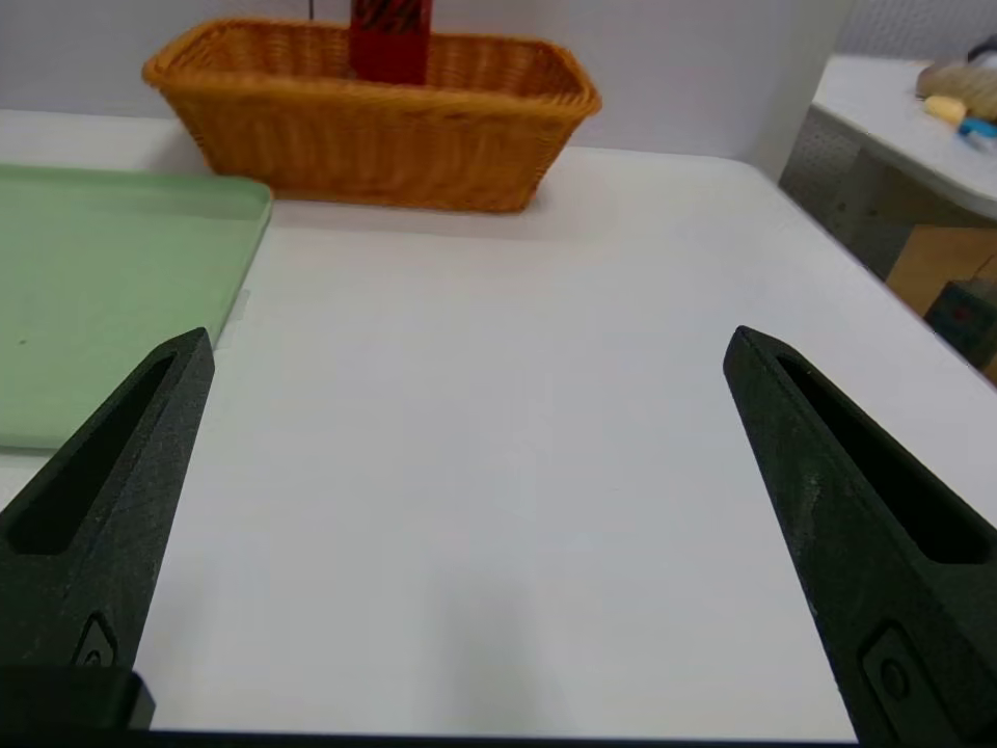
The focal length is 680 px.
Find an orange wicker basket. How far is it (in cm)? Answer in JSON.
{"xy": [447, 143], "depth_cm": 43.2}
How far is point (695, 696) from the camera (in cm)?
20.7
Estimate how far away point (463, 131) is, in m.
0.423
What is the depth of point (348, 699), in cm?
19.9
